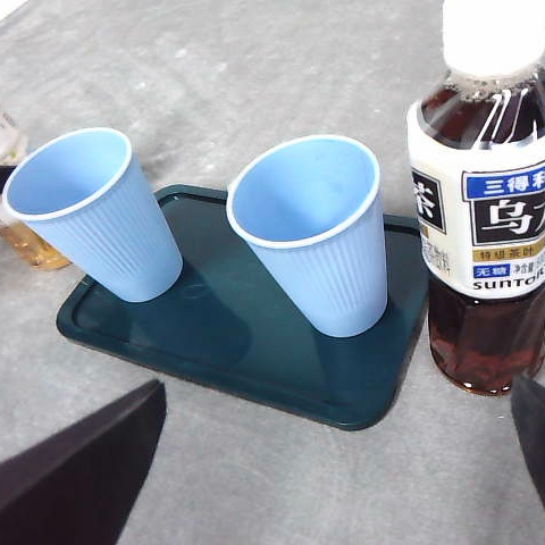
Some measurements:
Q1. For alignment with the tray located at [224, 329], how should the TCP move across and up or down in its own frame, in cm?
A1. left: 8.0 cm, then down: 9.5 cm

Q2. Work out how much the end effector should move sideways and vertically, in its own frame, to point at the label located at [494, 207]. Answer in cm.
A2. right: 5.2 cm, then up: 2.9 cm

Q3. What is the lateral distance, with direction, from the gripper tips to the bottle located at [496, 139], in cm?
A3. right: 4.9 cm

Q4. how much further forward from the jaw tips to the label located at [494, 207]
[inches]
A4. 2.6 in

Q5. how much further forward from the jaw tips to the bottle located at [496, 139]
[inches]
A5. 2.5 in

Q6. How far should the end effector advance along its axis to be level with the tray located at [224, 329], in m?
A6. 0.213 m

